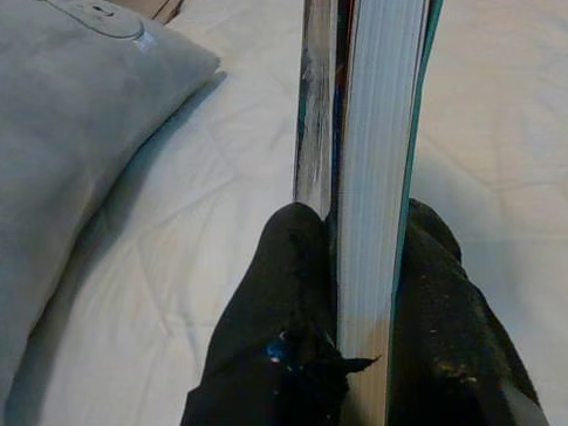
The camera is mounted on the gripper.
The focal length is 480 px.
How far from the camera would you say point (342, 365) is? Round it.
6 cm

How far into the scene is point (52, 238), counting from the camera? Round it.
32 cm

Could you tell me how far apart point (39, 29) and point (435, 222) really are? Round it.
36 cm

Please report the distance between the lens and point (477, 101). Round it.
37 cm

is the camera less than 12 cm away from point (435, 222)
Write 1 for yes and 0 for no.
1

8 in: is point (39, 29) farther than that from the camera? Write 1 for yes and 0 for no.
1

